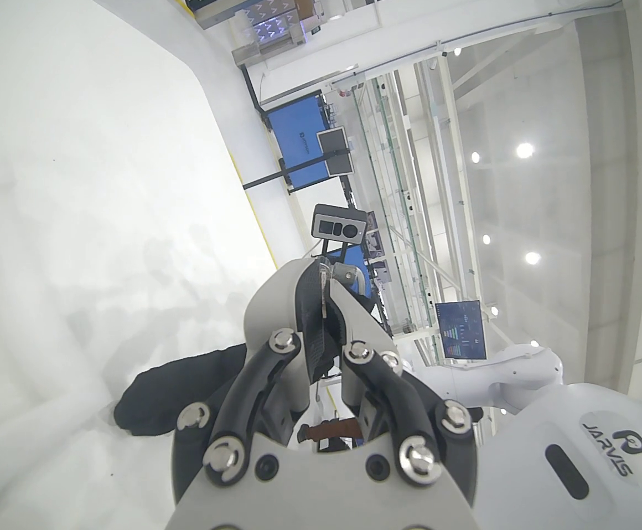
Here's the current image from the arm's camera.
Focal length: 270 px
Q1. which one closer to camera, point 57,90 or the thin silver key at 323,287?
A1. The thin silver key at 323,287 is nearer.

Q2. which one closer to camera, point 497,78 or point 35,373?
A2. Point 35,373 is nearer.

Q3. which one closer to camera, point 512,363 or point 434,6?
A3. Point 512,363 is nearer.

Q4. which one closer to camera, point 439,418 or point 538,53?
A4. Point 439,418 is nearer.

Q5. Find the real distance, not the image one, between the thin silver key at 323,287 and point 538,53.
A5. I get 485.0 cm.

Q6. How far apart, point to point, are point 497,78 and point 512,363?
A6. approx 481.9 cm

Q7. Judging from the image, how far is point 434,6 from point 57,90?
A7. approx 453.2 cm

